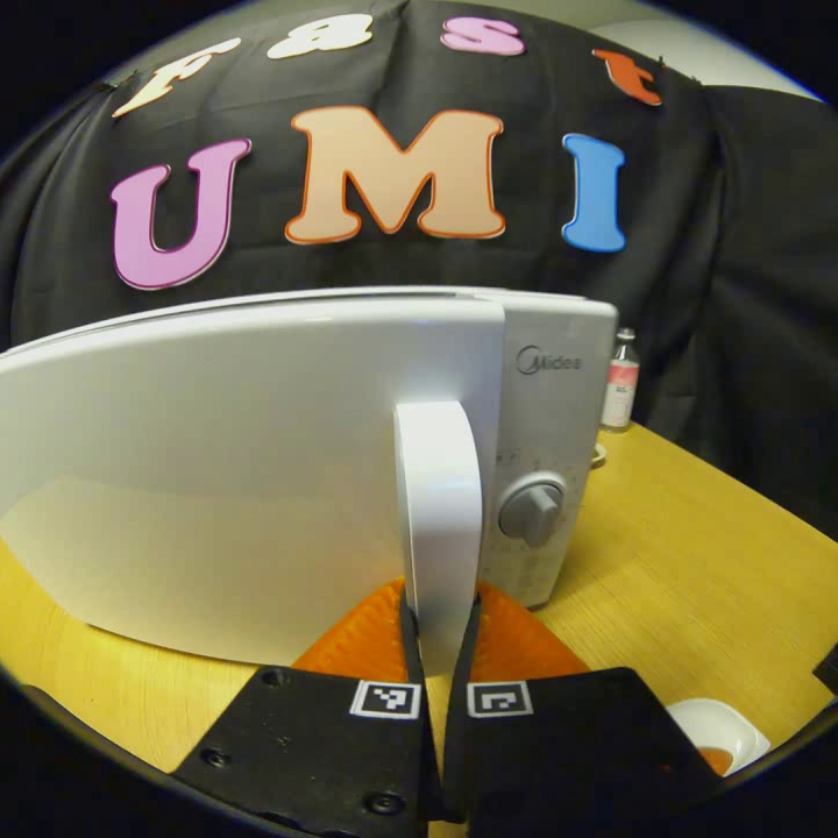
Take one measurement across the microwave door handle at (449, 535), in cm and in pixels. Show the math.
Physical size ≈ 2.0 cm
Opposite edges: (407, 538), (481, 534)
Size in the image = √((481 − 407)² + (538 − 534)²) = 74 px
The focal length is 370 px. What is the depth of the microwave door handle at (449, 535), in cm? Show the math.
Depth = focal length × physical size / size in the image = 370 × 2.0 / 74 = 10.0 cm
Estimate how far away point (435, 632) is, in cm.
11.2
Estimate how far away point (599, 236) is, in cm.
56.0
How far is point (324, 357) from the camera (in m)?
0.102
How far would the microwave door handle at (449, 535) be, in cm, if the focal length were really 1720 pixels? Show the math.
Depth = focal length × physical size / size in the image = 1720 × 2.0 / 74 = 46.5 cm
